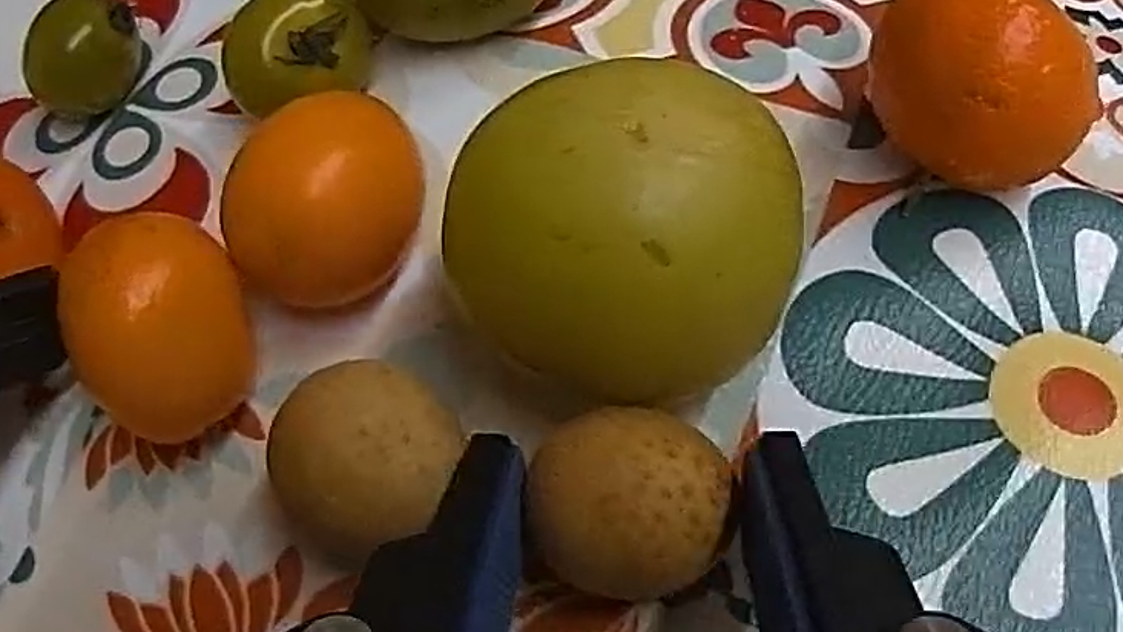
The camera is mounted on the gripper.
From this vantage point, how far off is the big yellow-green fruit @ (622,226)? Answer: 109 millimeters.
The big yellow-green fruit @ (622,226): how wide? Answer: 46 millimeters.
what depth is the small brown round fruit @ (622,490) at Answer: 111 millimeters.
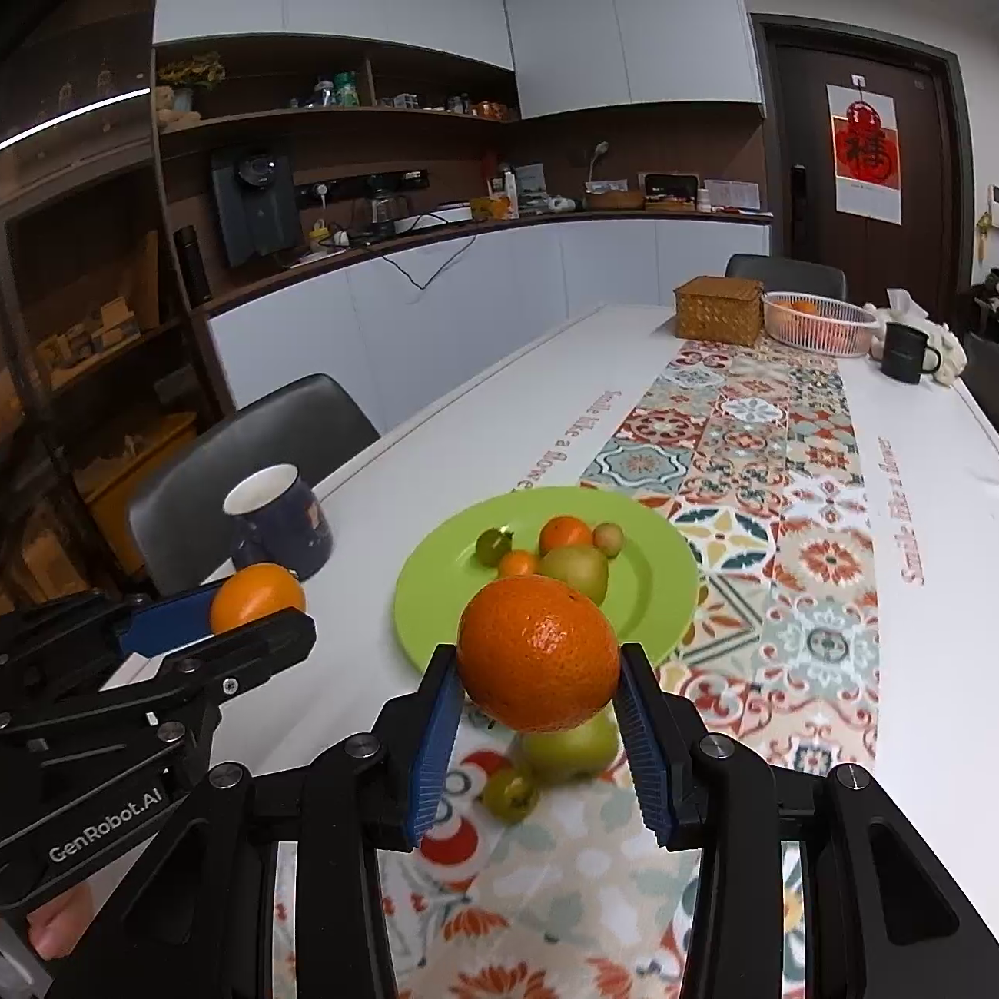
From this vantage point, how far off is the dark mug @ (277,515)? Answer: 346 millimeters.
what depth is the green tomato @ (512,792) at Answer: 207 millimeters.
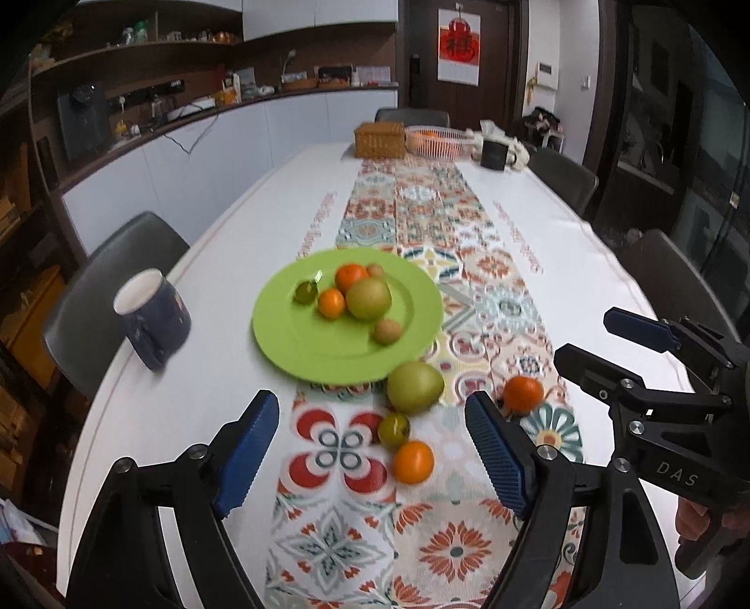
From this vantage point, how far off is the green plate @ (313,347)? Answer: 296 millimeters.
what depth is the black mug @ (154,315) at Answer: 254 millimeters.
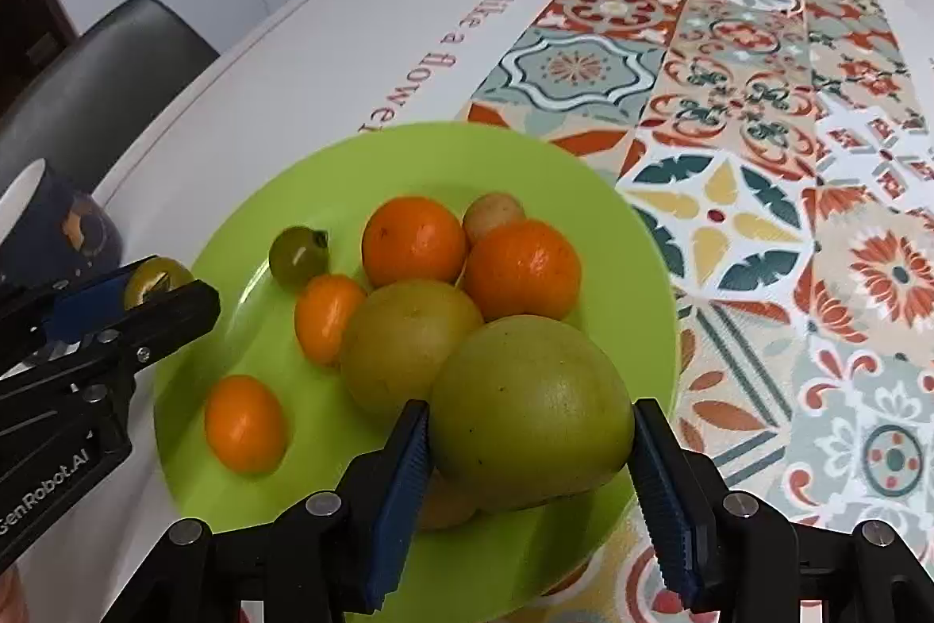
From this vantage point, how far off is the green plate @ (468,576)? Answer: 126 millimeters.
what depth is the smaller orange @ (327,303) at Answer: 163 millimeters.
